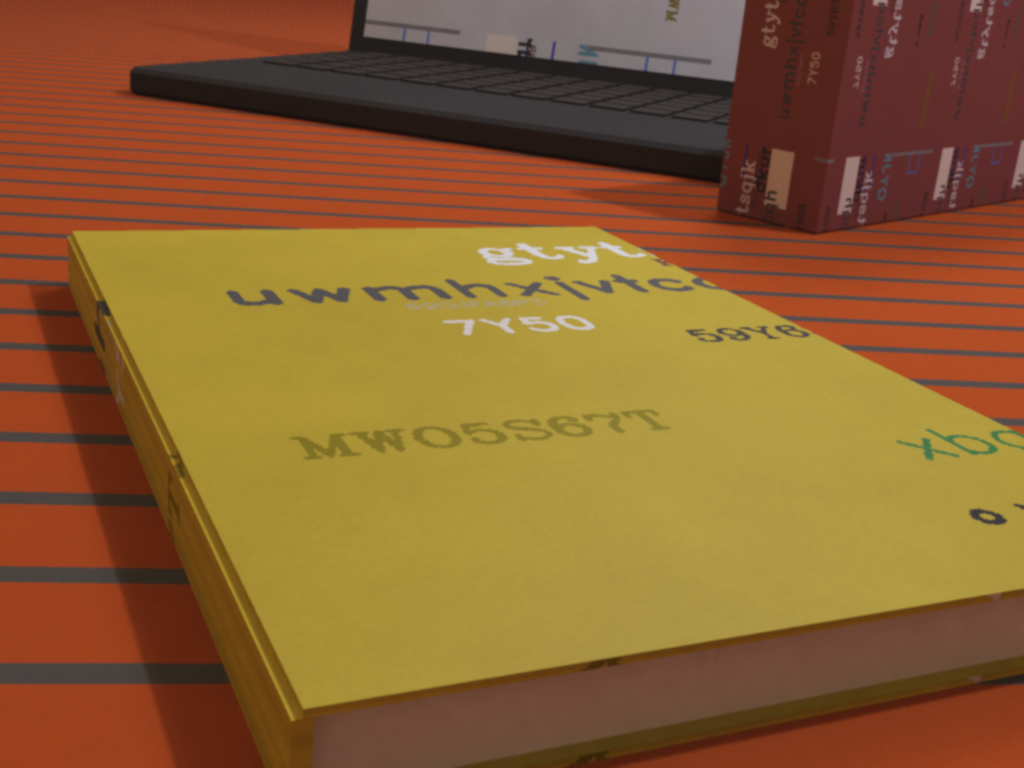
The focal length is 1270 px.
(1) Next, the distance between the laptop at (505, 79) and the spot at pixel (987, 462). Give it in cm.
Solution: approx. 49.0 centimeters
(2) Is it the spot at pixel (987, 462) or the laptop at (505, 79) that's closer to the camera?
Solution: the spot at pixel (987, 462)
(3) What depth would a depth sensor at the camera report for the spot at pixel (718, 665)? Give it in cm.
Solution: approx. 13.2 centimeters
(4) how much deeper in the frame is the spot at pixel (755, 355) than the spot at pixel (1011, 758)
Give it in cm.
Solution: approx. 9.0 centimeters
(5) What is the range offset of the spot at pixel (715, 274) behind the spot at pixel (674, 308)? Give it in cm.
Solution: approx. 8.2 centimeters
